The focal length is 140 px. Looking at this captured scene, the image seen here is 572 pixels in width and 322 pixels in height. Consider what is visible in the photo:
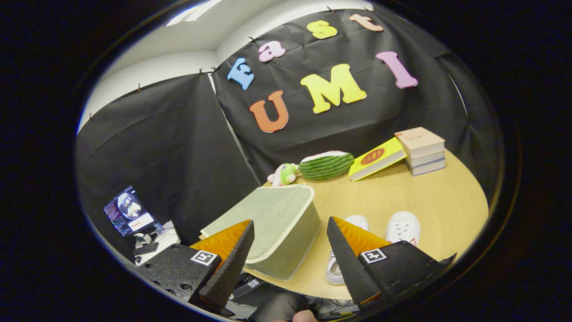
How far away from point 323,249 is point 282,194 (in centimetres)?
23.6

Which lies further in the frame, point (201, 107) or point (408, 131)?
point (201, 107)

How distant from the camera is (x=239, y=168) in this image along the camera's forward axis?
3.853 feet

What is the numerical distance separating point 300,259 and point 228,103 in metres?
1.266

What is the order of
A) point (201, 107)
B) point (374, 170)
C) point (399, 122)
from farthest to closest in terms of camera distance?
point (201, 107) > point (399, 122) > point (374, 170)

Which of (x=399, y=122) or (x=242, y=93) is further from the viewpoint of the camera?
(x=242, y=93)

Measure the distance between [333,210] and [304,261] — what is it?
240 mm

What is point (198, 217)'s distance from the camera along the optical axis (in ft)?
2.948

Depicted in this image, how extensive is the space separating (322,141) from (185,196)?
1.116 meters

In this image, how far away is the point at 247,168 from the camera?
1.226 metres

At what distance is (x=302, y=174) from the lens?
80.8 cm

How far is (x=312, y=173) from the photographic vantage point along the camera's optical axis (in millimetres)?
735

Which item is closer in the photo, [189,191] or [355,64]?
[355,64]

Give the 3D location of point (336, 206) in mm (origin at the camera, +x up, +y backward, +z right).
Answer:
(-188, -492, 173)

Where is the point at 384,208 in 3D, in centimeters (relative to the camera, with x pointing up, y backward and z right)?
(-16.8, -36.5, 30.3)

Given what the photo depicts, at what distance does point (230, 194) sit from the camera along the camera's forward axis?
1103 millimetres

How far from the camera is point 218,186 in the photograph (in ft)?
3.449

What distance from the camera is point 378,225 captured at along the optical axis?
0.316 metres

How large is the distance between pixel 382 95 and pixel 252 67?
3.127ft

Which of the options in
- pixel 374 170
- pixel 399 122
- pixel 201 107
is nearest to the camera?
pixel 374 170

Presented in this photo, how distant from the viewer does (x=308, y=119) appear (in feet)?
2.897

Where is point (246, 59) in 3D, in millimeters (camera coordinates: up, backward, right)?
(964, -834, -353)

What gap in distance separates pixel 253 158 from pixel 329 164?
2.419 feet
